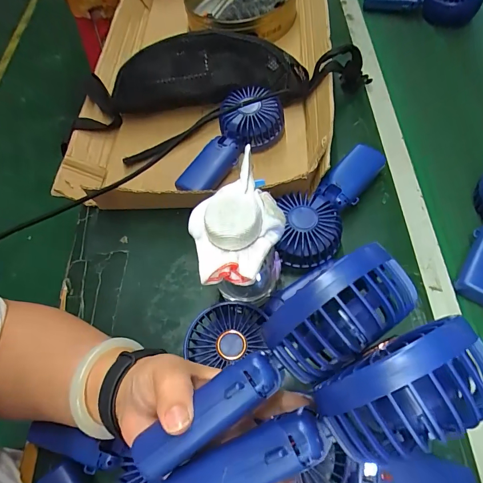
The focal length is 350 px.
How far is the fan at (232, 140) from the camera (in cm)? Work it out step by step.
Opposite edges: (263, 87), (203, 190)
Physical size ≈ 15.8 cm
Size in the image = √((263 - 203)² + (190 - 87)²) = 119 px
Distance from the camera = focal length × physical size / size in the image = 350 × 15.8 / 119 = 46.5 cm
